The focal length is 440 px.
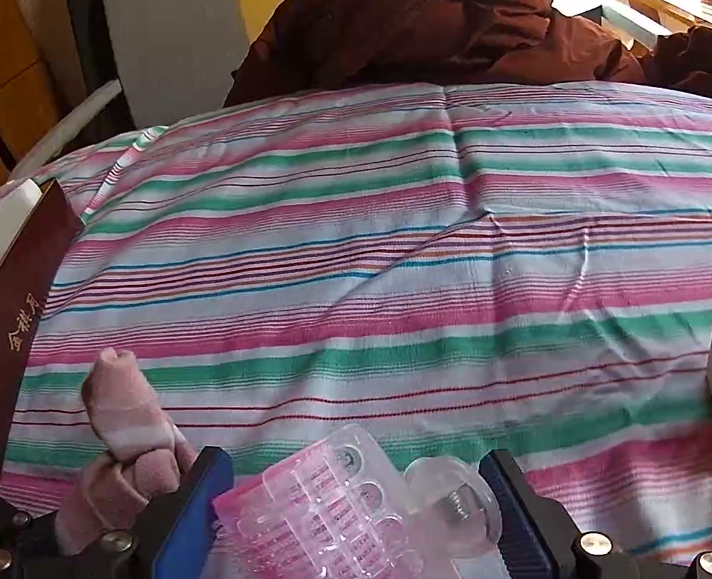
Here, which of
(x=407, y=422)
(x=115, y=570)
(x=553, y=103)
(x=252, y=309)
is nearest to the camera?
(x=115, y=570)

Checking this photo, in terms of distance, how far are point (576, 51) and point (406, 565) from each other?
42.1 centimetres

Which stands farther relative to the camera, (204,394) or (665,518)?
(204,394)

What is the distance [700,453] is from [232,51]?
1.001 m

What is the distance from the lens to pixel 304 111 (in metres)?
0.361

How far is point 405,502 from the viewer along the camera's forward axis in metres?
0.088

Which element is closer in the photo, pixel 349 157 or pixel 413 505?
pixel 413 505

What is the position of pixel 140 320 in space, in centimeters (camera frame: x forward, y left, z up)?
(21.8, 11.7, -1.5)

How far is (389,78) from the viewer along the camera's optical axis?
1.208ft

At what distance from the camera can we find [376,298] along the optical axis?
0.656 ft

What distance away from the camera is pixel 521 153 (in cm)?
26.5

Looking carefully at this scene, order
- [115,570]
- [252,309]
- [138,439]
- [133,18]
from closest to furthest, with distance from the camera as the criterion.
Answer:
[115,570] → [138,439] → [252,309] → [133,18]

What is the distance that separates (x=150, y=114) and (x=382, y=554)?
1.123m

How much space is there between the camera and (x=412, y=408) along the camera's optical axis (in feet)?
0.520

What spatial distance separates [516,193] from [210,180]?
212mm

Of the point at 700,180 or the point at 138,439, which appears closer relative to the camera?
the point at 138,439

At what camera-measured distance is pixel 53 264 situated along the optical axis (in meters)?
0.251

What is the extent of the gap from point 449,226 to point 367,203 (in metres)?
0.055

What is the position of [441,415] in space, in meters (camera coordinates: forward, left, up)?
(0.154, -0.032, -0.046)

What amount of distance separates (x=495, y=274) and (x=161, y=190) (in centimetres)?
25.4

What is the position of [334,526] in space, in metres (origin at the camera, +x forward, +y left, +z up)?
(0.081, 0.005, -0.049)

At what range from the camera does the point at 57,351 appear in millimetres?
212

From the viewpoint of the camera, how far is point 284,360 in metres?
0.185
